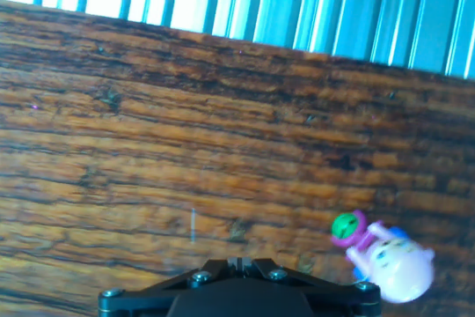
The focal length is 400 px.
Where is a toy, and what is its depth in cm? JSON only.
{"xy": [390, 260], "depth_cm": 31.6}
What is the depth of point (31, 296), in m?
0.380
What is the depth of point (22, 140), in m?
0.375
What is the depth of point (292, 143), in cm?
39.3
